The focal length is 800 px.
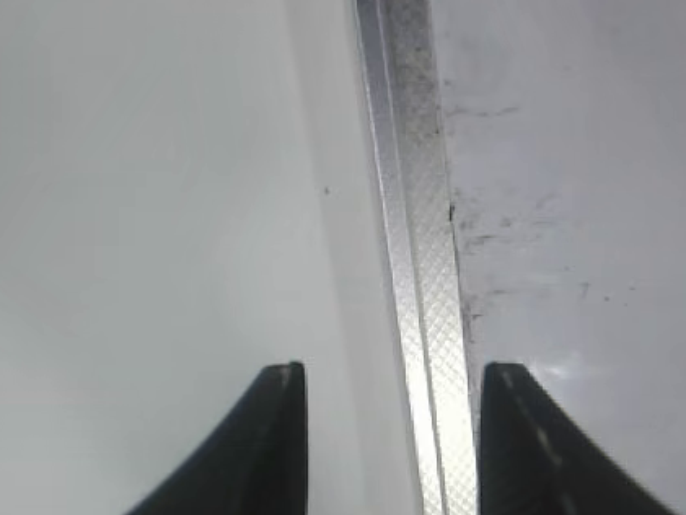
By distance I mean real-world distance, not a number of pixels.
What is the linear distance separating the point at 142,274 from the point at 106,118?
0.043 m

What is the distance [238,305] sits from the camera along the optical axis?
0.219 meters

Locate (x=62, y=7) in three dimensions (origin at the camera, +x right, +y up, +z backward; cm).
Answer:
(-6.4, 5.7, -18.5)

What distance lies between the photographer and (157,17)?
0.607ft

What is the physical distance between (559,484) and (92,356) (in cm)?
17.0

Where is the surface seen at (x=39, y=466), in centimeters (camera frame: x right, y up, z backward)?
(-8.8, -6.1, -24.4)

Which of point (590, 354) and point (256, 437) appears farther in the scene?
point (590, 354)

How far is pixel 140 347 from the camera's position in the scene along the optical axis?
0.741 feet

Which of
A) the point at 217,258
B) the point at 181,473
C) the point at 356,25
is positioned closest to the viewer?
the point at 181,473

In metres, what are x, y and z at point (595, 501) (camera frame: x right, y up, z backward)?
(0.025, -0.024, -0.081)

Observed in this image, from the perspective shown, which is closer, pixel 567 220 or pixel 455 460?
pixel 567 220

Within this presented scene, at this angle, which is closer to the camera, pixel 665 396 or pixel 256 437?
pixel 256 437

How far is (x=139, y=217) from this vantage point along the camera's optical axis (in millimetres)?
208

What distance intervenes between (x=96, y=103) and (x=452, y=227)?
3.64 inches

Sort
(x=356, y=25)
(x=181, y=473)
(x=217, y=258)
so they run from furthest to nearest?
(x=217, y=258), (x=356, y=25), (x=181, y=473)

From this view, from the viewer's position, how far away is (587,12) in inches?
7.03

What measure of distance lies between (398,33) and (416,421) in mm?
110

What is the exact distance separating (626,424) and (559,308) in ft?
0.144

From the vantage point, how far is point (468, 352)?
0.723 feet

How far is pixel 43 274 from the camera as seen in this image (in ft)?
0.709

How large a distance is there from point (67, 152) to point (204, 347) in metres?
0.064

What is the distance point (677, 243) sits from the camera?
0.204m

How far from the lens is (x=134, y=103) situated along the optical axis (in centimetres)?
19.4
